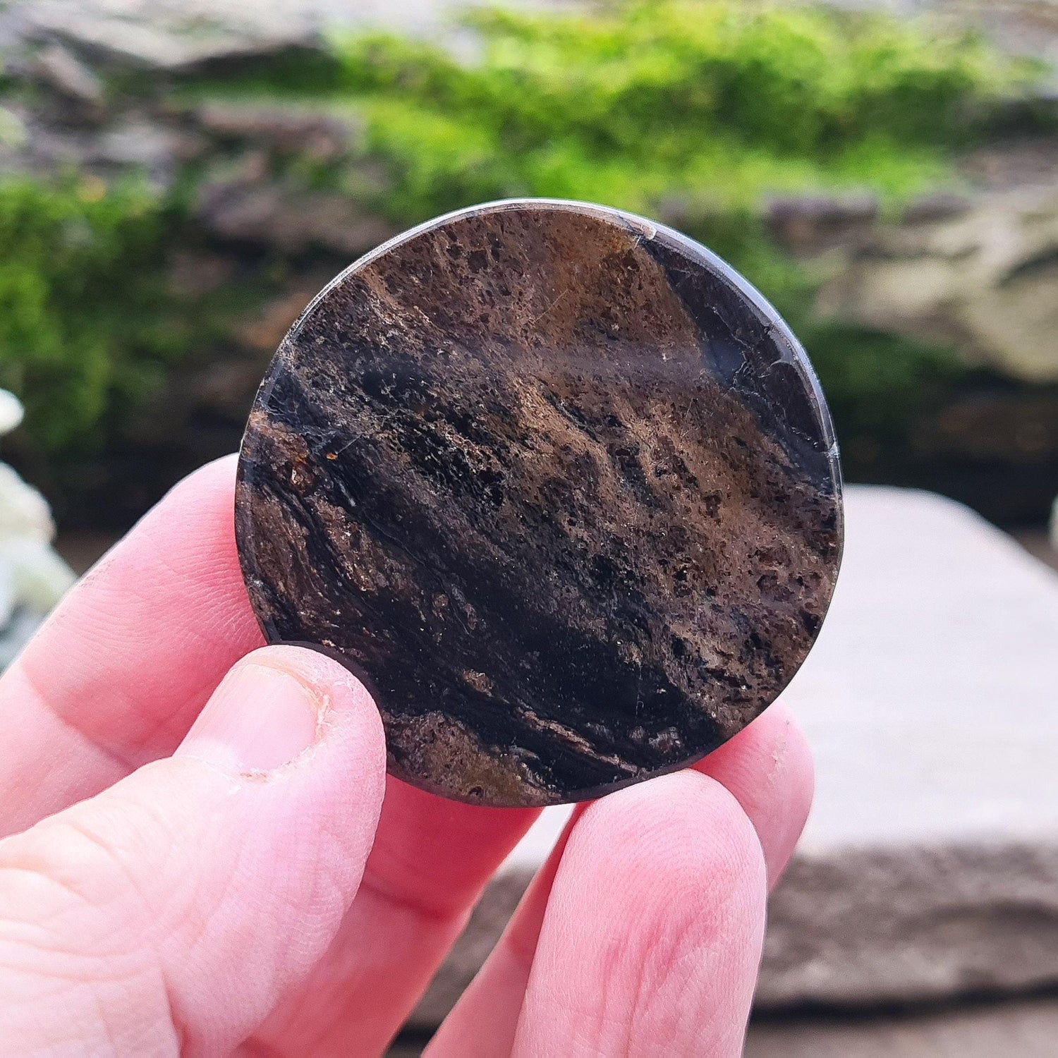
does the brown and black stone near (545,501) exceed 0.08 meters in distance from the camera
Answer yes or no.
yes
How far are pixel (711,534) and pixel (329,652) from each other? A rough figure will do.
0.03 meters
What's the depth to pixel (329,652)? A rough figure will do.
0.13 meters
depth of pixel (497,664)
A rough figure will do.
0.13 meters
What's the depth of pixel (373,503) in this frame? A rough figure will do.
0.13 meters
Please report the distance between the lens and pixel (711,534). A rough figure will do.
0.13 meters
